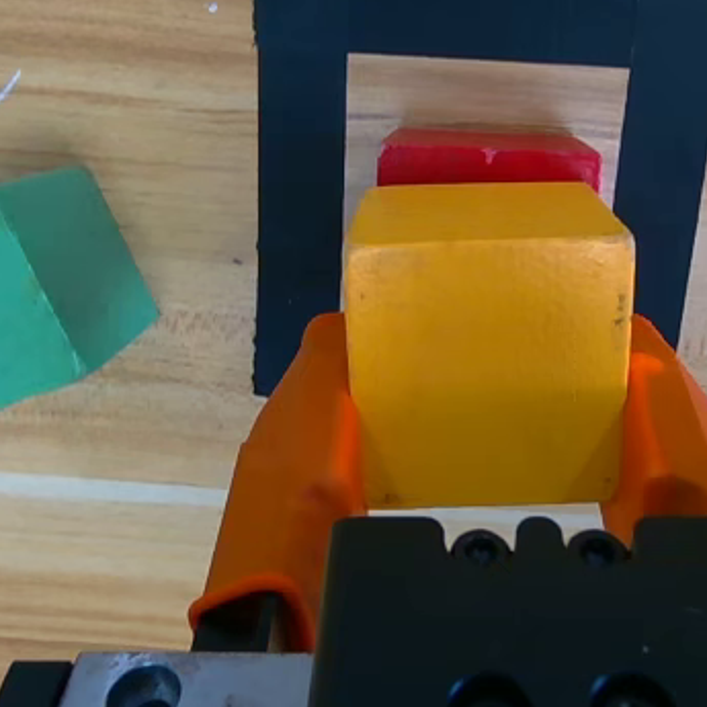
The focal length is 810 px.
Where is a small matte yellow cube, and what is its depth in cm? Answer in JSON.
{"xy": [490, 292], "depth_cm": 10.8}
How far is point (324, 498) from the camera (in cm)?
9.9
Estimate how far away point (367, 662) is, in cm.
6.7
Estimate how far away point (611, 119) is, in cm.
17.9
